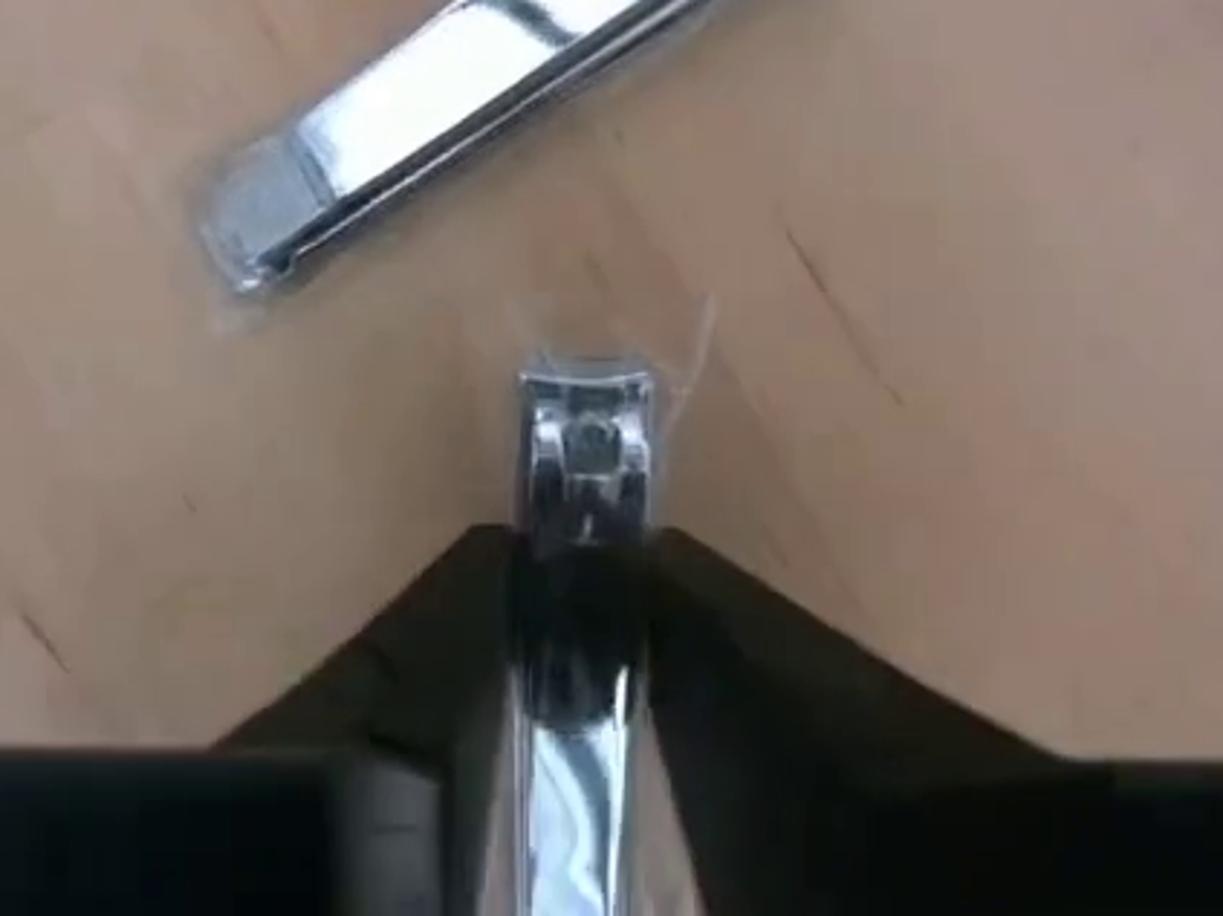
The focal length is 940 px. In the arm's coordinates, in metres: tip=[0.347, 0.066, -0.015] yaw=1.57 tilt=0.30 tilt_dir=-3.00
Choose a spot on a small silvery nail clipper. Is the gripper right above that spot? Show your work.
Small silvery nail clipper: at (585, 440)
Where the gripper would land: (594, 559)
Error right in the image ≈ -0.001 m
Error up in the image ≈ 0.015 m
Image right, in the arm's axes = (cos(yaw), sin(yaw)) = (cos(1.57), sin(1.57)) = (0.001, 1.000)
Image up, in the arm's axes = (-sin(yaw), cos(yaw)) = (-1.000, 0.001)
Move = error right × image right + error up × image up = -0.001 × (0.001, 1.000) + 0.015 × (-1.000, 0.001) = (-0.015, -0.001) m
Goal = tip + move = (0.347, 0.066) + (-0.015, -0.001) = (0.332, 0.065) m
Distance to move = √((-0.015)² + (-0.001)²) = 0.015 m
Lined up (within 0.02 m)? 0.015 < 0.02, so yes
